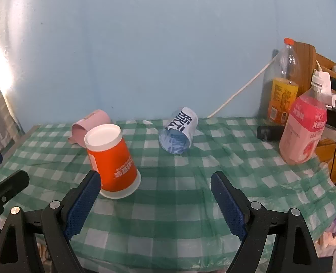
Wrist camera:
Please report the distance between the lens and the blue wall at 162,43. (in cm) 35.6 centimetres
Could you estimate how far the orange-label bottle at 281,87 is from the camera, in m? 0.320 metres
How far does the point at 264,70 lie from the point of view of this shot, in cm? 37.2 centimetres
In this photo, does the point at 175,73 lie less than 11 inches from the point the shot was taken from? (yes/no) No
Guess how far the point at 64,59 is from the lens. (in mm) 368 millimetres
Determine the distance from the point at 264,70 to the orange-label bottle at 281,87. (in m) 0.084 metres
